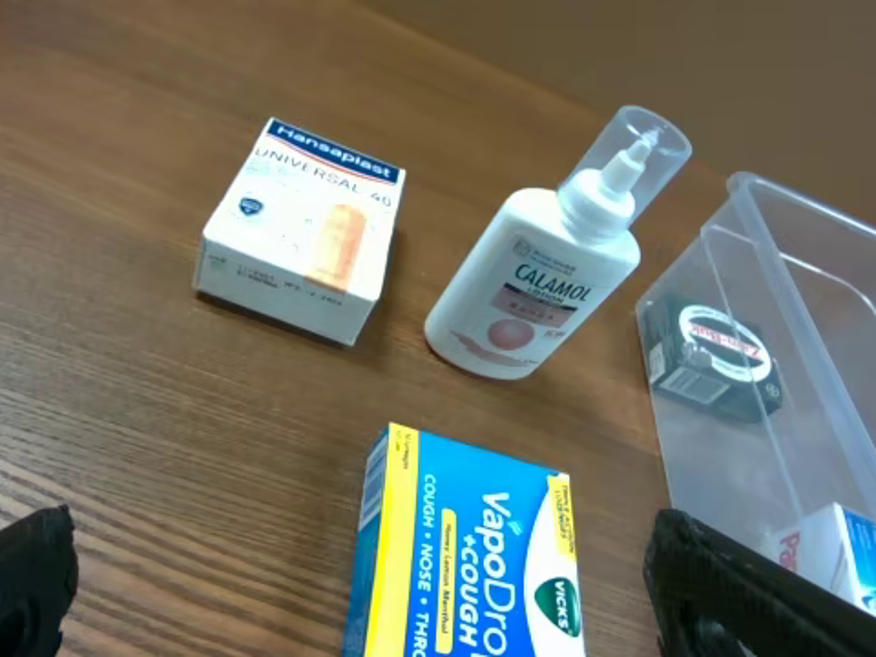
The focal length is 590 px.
how far to strafe and how far to raise or lower to aim at the blue-yellow Vapo box at 466,557
Tell me briefly.
Move the gripper 36 mm right and 89 mm down.
How far are the tips of the gripper jaws from the Calamol bottle? Tell me briefly.
174 mm away.
Is the white Hansaplast box at 296,238 within 50 mm of the gripper's line of approach? Reply YES or NO.
YES.
Quick one: is the container at 827,291 leftward of the tool tip? Reply YES or NO.
NO.
Is the blue-yellow Vapo box at 466,557 still farther away than 100 mm along the line the tool tip is pointing? Reply YES or NO.
NO.
